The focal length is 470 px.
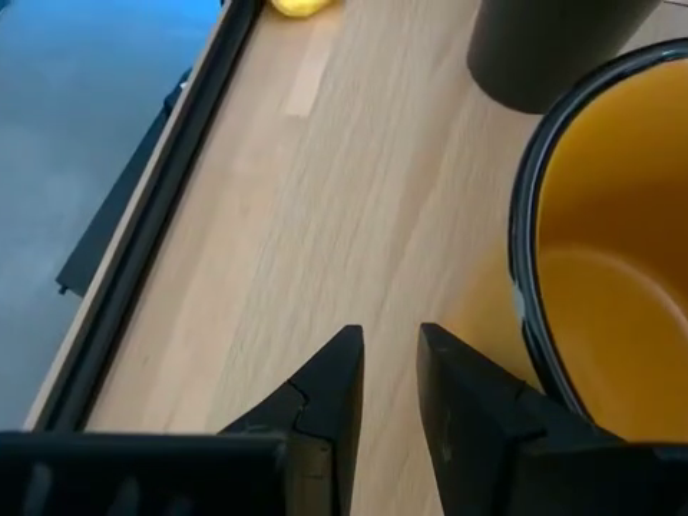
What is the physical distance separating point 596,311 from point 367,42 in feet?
0.544

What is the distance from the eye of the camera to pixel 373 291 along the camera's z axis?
181 mm

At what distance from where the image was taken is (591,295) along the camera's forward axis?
16.1cm

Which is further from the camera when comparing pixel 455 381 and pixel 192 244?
pixel 192 244

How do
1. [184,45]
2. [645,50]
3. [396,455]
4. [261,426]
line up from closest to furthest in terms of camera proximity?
1. [261,426]
2. [645,50]
3. [396,455]
4. [184,45]

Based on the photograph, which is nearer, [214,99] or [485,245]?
[485,245]

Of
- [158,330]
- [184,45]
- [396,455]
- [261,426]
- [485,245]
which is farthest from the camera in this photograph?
[184,45]

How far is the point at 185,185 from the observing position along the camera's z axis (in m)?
0.363

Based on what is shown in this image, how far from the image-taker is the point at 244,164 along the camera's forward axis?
1.224ft

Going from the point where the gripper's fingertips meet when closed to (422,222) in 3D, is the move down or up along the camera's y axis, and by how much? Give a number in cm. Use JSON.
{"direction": "up", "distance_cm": 3.5}

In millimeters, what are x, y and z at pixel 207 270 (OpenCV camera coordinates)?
(-99, 9, 337)

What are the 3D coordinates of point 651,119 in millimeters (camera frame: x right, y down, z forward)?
(75, -34, 113)

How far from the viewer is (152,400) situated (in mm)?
301

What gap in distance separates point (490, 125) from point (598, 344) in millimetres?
107

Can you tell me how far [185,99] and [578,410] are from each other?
386 mm

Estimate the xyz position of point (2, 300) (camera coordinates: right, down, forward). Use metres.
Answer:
(-0.853, 0.106, 1.148)

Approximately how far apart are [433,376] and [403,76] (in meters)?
0.178

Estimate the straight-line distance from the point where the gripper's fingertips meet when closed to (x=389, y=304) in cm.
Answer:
7.0

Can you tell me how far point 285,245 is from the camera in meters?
0.189

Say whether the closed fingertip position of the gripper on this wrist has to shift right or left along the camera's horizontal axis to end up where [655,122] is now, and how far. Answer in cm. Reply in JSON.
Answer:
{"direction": "right", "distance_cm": 6.7}

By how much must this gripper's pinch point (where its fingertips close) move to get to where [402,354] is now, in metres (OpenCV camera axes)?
(0.011, 0.016, 0.062)

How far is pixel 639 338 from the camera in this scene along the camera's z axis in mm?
158

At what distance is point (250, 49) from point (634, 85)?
15.09 inches

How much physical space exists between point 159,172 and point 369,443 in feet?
0.922

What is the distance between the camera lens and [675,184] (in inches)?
5.15

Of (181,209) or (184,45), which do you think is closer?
(181,209)

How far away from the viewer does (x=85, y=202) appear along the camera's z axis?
1.255 meters
